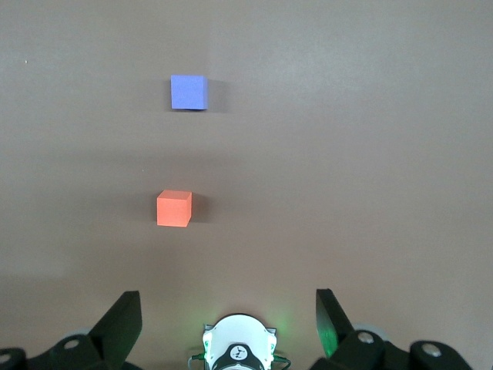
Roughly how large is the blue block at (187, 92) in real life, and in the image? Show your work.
Actual size ≈ 6.7 cm
Edge pixels: (171, 92), (207, 92)
Size in the image = 207 - 171 = 36 px
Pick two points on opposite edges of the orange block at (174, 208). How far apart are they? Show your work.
Actual size ≈ 7.7 cm
Edge pixels: (173, 226), (175, 191)
Size in the image = sqrt((175 - 173)^2 + (226 - 191)^2) = 35 px
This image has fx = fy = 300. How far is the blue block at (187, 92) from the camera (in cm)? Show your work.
Depth = focal length * actual size / size in the image = 300 * 6.7 / 36 = 55.8 cm
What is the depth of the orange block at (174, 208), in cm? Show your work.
Depth = focal length * actual size / size in the image = 300 * 7.7 / 35 = 66.0 cm
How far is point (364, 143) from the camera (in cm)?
63.3
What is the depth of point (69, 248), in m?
0.71
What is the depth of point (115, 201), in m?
0.68
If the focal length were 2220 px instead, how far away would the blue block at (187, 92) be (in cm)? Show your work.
Depth = focal length * actual size / size in the image = 2220 * 6.7 / 36 = 413.2 cm
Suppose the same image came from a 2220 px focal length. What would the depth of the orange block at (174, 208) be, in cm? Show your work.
Depth = focal length * actual size / size in the image = 2220 * 7.7 / 35 = 488.4 cm
